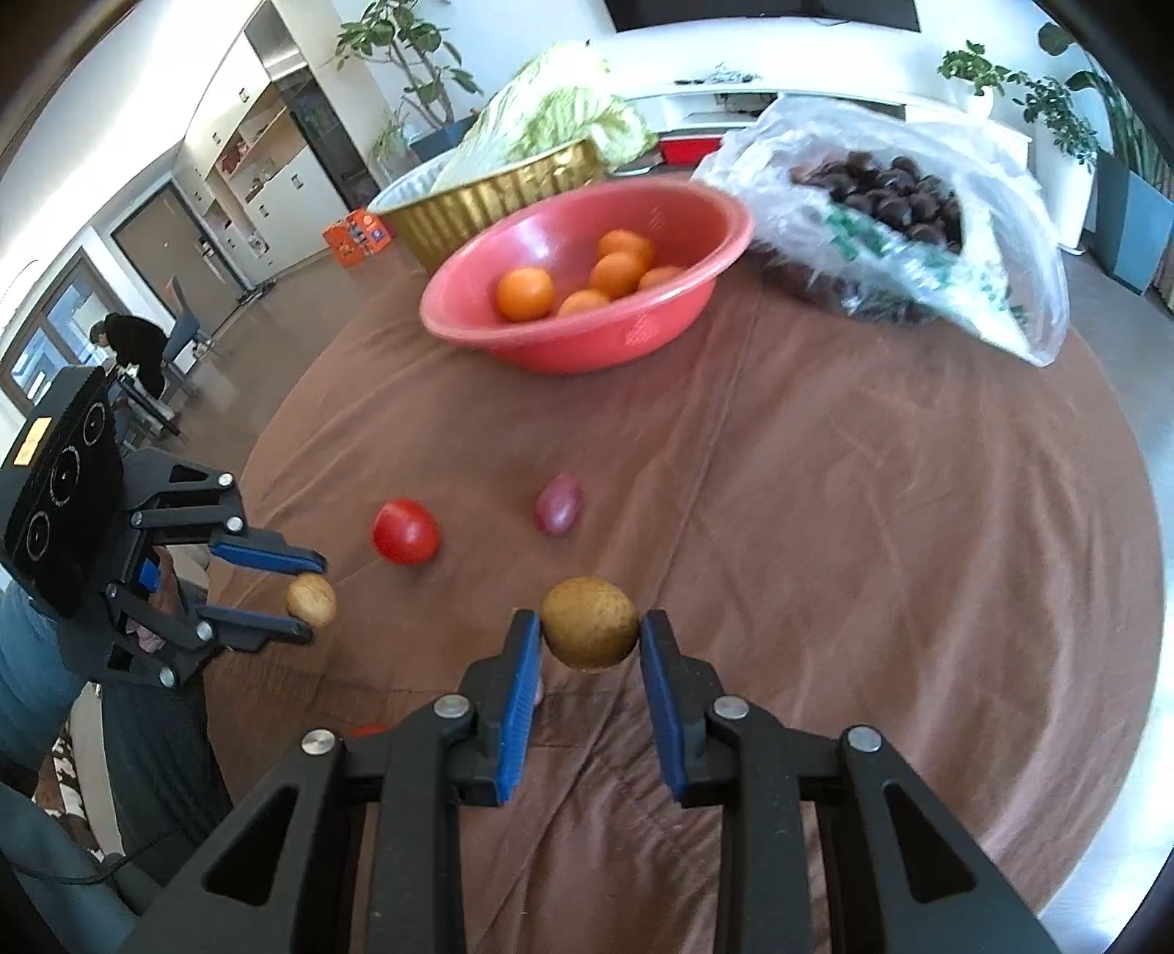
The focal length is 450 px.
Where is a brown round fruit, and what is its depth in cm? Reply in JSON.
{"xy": [588, 617], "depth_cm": 11.7}
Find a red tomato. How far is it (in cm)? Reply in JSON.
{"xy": [405, 531], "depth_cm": 18.6}
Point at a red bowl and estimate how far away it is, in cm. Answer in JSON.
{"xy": [698, 230], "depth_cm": 23.5}
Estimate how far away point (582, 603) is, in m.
0.12
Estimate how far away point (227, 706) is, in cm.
19.2
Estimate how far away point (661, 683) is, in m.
0.09
